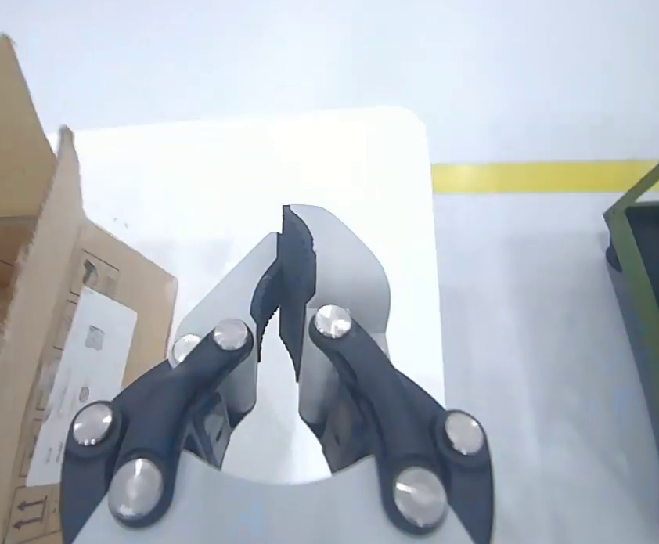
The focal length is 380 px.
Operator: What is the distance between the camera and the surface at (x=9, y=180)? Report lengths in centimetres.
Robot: Approx. 24.5 centimetres
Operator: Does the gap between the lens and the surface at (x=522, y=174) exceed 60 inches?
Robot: No
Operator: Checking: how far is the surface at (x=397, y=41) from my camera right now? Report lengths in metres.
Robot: Approx. 1.289 metres
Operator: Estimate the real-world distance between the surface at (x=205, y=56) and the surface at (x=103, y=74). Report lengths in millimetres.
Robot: Approx. 467 millimetres
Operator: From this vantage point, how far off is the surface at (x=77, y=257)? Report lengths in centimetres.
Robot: Approx. 24.4 centimetres
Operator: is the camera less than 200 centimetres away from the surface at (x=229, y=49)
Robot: Yes
